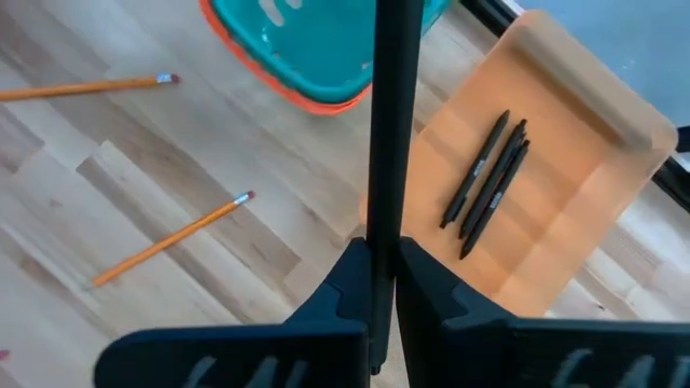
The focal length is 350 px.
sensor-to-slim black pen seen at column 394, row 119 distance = 89 mm
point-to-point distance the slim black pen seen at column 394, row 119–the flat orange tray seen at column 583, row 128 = 388 mm
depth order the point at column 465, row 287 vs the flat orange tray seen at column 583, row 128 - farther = The flat orange tray seen at column 583, row 128
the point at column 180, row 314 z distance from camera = 345 mm
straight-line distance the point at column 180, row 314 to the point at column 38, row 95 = 265 mm
